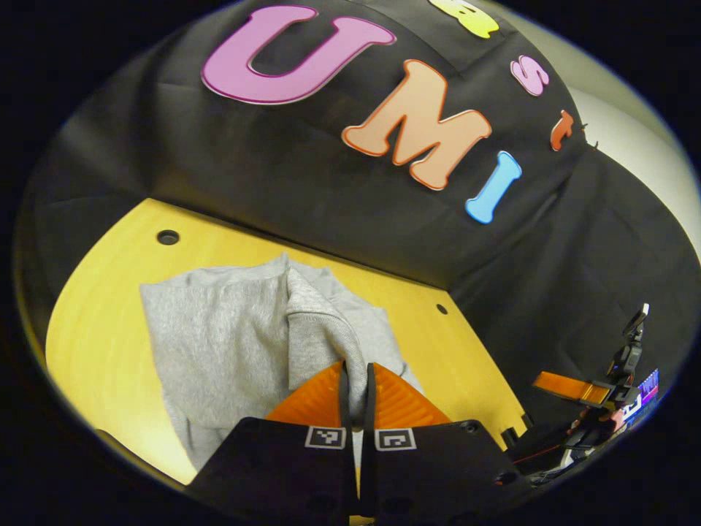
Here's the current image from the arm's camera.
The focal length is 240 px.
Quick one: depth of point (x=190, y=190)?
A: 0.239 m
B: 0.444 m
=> B: 0.444 m
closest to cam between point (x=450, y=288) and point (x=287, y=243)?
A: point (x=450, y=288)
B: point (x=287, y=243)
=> B: point (x=287, y=243)
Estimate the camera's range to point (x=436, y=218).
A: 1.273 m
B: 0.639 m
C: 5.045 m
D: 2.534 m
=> B: 0.639 m
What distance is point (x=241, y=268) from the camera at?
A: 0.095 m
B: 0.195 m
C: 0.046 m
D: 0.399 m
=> D: 0.399 m
